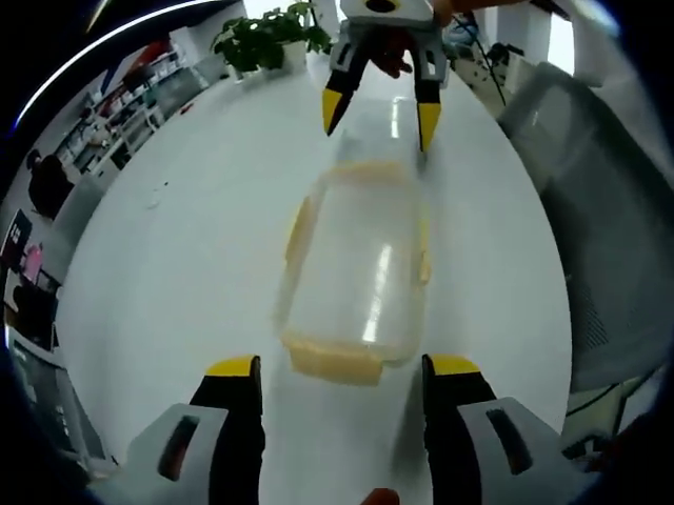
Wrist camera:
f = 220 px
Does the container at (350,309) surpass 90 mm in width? yes
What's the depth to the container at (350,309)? It's roughly 16 cm from the lens.
